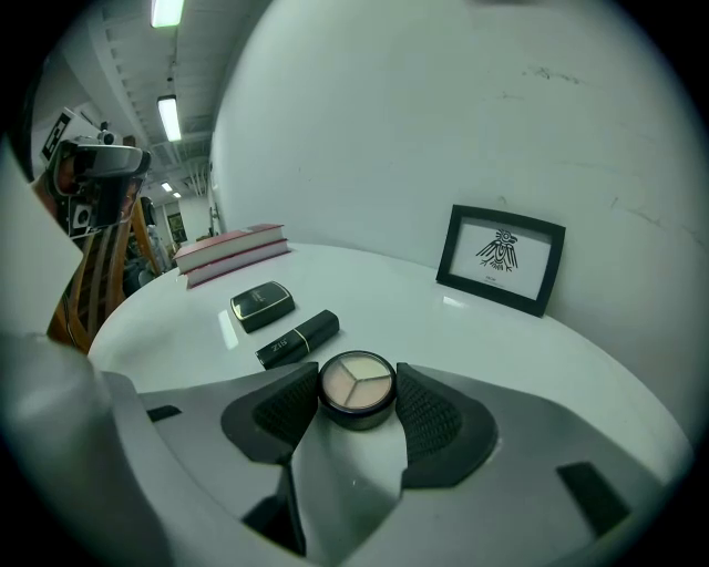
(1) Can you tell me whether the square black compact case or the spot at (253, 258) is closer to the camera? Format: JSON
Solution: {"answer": "square black compact case"}
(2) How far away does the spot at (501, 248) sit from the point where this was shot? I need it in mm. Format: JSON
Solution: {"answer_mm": 172}
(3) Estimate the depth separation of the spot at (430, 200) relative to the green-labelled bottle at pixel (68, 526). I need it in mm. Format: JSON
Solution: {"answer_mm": null}
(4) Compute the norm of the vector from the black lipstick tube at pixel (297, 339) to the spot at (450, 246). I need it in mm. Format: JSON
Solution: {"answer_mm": 224}
